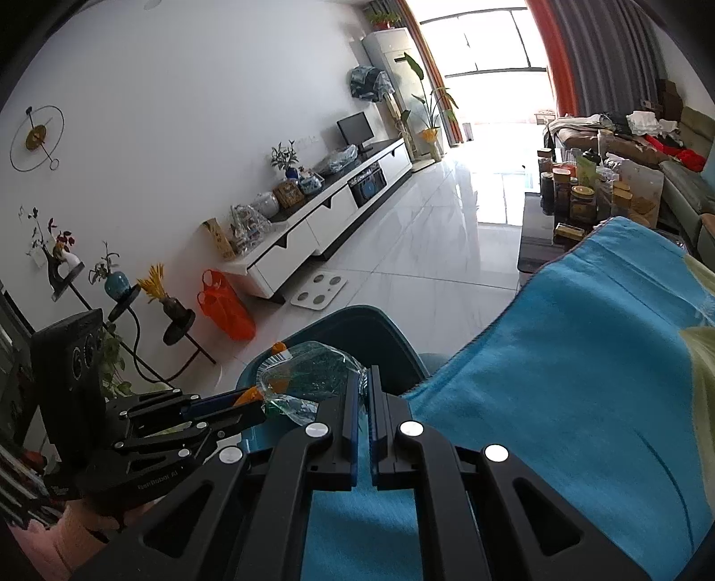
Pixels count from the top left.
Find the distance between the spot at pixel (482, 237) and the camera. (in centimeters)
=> 146.7
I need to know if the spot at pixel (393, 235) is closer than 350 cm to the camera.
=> yes
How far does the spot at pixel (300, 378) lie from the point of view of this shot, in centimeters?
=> 12.4
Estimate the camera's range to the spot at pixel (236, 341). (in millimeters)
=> 1581
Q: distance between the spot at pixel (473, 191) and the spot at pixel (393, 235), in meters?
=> 0.821
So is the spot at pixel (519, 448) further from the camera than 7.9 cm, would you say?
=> yes
